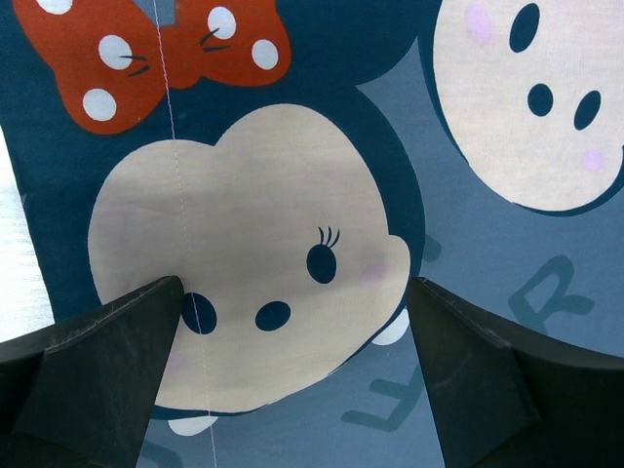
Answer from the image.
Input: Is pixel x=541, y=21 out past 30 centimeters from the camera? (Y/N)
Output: N
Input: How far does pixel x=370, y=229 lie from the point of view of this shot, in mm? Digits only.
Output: 167
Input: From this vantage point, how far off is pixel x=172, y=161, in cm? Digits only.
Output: 13.2
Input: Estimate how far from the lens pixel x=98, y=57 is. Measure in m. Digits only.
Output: 0.116
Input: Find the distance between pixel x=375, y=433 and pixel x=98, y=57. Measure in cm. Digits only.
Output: 21.5
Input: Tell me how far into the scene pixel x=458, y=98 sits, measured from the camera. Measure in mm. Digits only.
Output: 160
